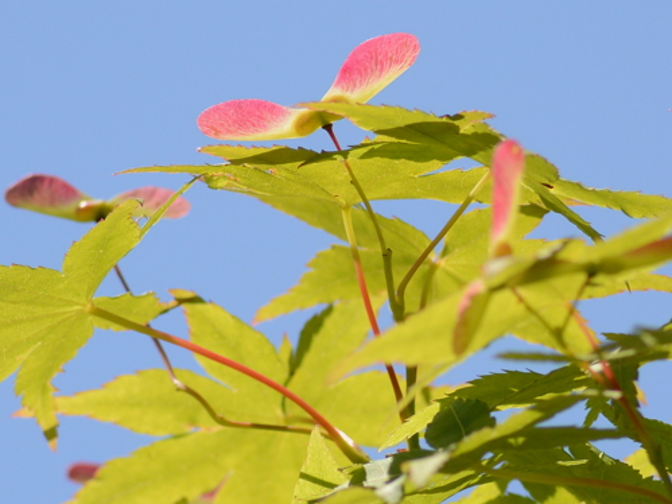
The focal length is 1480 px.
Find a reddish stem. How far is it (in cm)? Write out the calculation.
Location: (362, 275)
Edges: (326, 124), (404, 419)
Span in pixels = √((404 − 326)² + (419 − 124)²) = 305 px
Physical span ≈ 4.8 cm
Distance = focal length × physical span / span in pixels = 1480 × 4.8 / 305 = 23.3 cm
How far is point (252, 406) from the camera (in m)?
0.271
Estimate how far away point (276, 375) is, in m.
0.274
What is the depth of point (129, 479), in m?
0.267
